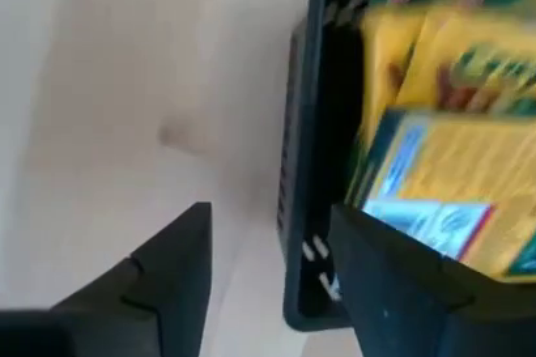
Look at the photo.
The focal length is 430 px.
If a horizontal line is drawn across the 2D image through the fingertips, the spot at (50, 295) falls below it.
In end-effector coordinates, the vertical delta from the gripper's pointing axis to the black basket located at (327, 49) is 40 mm up.
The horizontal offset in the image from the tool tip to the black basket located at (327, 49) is 16 mm right.
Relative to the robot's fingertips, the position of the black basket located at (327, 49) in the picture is higher.
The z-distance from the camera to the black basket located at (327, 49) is 124 mm.
